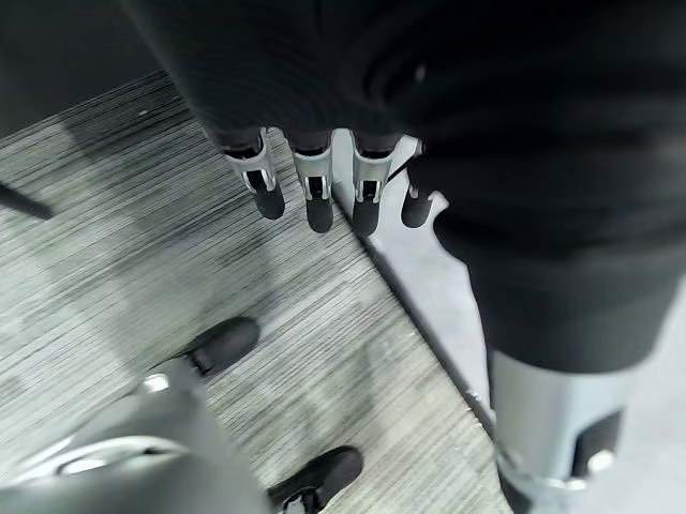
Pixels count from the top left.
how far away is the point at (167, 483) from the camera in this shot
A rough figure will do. 0.17 meters
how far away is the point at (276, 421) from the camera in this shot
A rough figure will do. 0.58 meters
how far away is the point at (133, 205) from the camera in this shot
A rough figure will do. 0.51 meters
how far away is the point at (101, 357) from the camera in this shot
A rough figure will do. 0.50 meters
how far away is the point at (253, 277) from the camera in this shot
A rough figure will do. 0.57 meters
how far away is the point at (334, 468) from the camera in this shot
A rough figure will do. 0.56 meters
